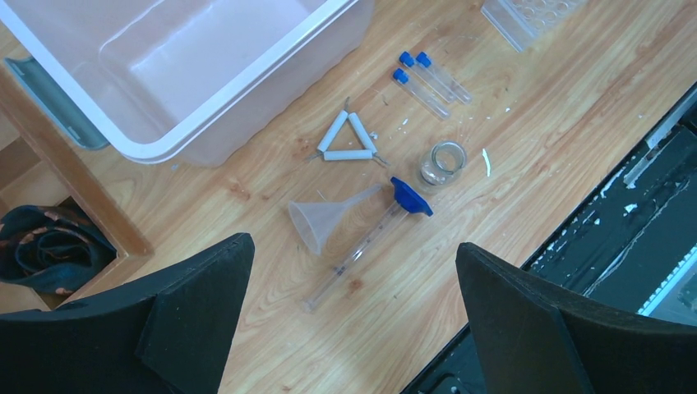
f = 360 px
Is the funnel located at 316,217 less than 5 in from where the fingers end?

no

